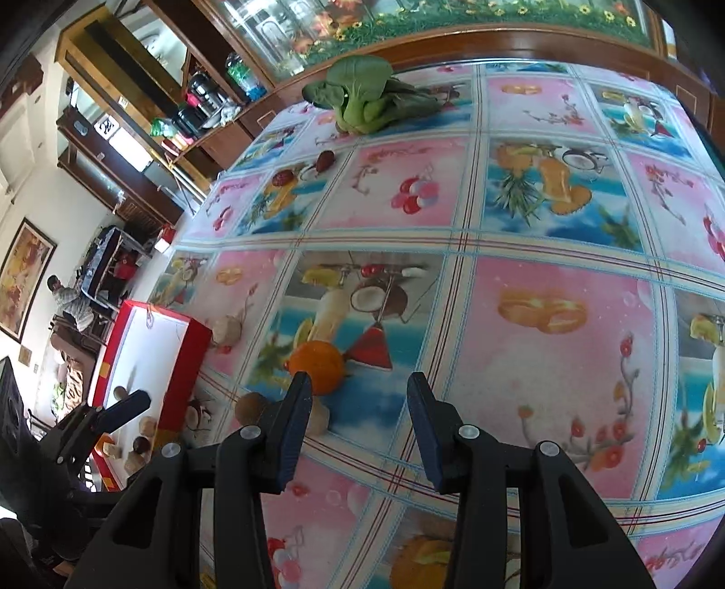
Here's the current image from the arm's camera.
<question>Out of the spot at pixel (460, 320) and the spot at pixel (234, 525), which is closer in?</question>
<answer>the spot at pixel (234, 525)</answer>
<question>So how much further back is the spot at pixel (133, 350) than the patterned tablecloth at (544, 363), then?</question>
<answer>approx. 18.9cm</answer>
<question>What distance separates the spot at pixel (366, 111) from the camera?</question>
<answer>approx. 26.7cm</answer>
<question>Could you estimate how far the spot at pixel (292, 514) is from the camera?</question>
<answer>approx. 13.7cm</answer>
